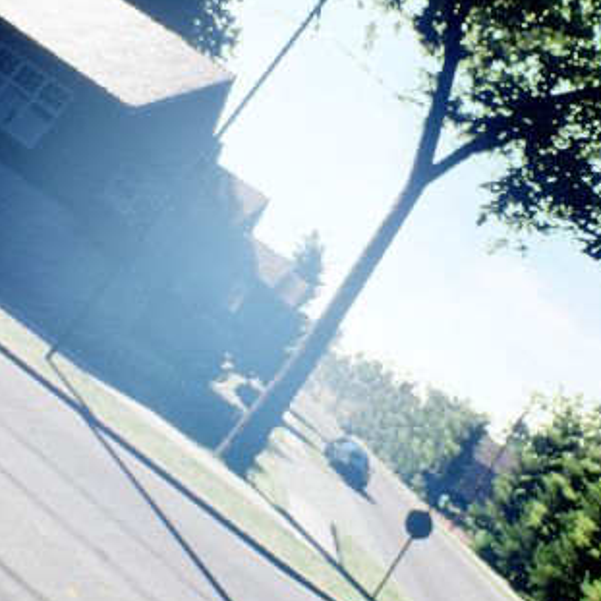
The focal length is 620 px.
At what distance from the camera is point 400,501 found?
43.0 m

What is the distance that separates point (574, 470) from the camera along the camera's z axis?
39414mm

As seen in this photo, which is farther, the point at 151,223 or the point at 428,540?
the point at 428,540

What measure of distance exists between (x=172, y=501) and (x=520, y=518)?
36684 millimetres

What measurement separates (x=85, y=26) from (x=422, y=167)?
12385 millimetres

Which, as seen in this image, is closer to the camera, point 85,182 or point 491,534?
point 85,182

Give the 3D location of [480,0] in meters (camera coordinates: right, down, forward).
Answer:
(5.20, -8.77, 17.67)

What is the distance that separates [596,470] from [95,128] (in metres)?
35.6

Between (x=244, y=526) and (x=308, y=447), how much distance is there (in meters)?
21.5

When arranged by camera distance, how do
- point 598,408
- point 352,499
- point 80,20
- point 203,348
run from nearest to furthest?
1. point 80,20
2. point 352,499
3. point 203,348
4. point 598,408

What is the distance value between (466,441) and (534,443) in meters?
17.6

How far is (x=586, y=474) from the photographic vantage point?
3966 centimetres

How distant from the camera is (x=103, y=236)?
20062 mm

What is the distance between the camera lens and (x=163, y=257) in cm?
3160

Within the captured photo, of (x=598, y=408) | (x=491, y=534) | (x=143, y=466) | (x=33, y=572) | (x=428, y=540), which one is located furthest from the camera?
(x=598, y=408)

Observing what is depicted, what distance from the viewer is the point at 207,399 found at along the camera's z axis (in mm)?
16448

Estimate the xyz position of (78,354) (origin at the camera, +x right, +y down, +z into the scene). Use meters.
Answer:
(-4.95, 1.16, 13.60)

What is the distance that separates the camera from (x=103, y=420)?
10.2 m

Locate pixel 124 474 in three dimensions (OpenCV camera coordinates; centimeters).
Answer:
(-252, 244, 889)

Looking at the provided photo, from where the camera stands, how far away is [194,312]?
3683cm

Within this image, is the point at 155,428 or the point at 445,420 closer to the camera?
the point at 155,428

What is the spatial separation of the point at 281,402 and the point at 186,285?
60.6 ft

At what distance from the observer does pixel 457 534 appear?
5052cm
